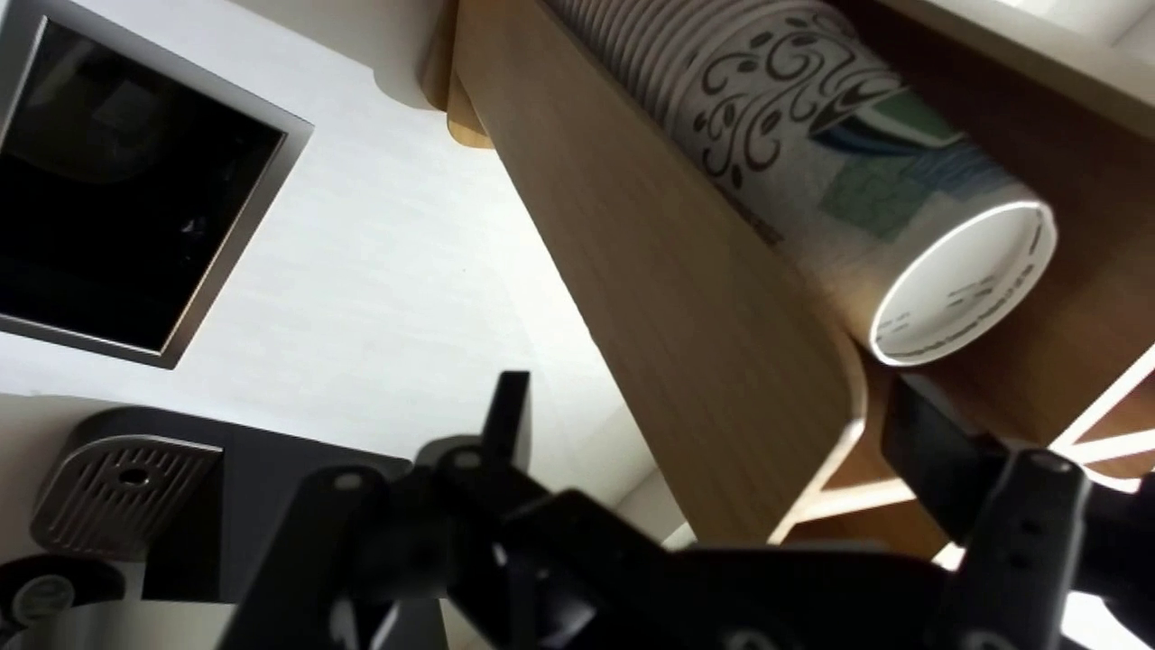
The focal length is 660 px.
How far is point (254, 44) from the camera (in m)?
0.469
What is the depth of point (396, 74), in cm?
51.5
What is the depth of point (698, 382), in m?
0.233
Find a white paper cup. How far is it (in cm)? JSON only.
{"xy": [912, 228], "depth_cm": 19.1}
